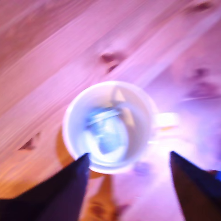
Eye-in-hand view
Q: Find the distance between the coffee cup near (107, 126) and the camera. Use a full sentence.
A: From the viewpoint of this photo, the coffee cup near (107, 126) is 23.0 cm away.
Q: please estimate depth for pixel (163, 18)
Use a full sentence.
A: The distance between the lens and pixel (163, 18) is 29.8 cm.
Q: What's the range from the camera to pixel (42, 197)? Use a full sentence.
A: The camera is separated from pixel (42, 197) by 8.3 cm.
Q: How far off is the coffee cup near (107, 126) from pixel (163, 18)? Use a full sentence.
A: A straight line from pixel (163, 18) to the coffee cup near (107, 126) would be 18.2 cm long.
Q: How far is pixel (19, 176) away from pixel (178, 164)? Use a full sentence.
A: Between pixel (19, 176) and pixel (178, 164), the distance is 20.0 cm.
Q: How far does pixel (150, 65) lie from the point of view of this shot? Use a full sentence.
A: In this image, the depth of pixel (150, 65) is roughly 28.1 cm.
